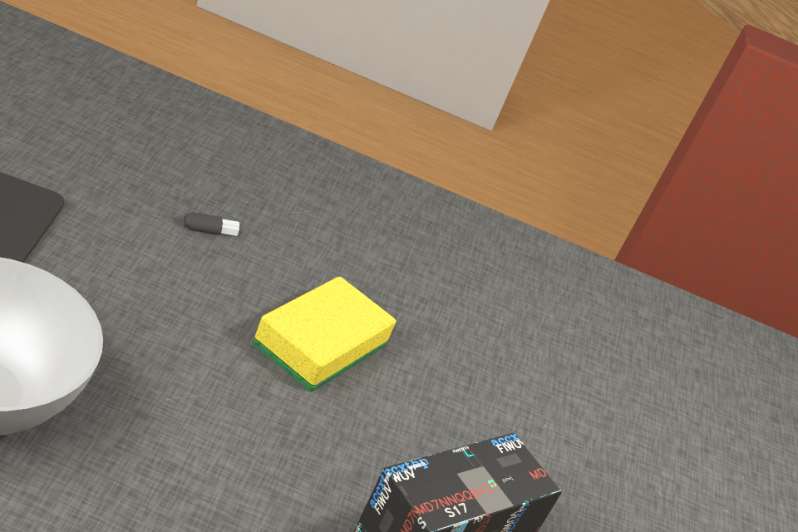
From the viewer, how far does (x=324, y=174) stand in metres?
1.175

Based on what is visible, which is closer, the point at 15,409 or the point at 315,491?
the point at 15,409

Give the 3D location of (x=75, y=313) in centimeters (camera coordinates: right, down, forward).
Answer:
(-22.4, 3.3, 84.0)

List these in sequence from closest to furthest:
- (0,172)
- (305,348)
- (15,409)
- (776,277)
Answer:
(15,409) → (305,348) → (0,172) → (776,277)

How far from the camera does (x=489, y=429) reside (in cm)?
96.4

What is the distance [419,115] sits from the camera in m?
3.092

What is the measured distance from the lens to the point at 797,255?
1.854 m

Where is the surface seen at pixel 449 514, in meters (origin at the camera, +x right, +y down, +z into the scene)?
(0.032, 0.160, 0.780)

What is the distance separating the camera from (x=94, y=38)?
285.4cm

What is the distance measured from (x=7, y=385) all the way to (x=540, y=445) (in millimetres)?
410

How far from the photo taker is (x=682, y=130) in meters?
3.559

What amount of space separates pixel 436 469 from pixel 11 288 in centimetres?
32.2

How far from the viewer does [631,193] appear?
3.144 m

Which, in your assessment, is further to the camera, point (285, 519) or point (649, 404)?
point (649, 404)

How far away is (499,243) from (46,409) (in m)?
0.543

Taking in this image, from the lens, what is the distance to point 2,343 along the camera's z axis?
84.9cm

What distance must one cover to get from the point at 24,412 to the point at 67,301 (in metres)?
0.117
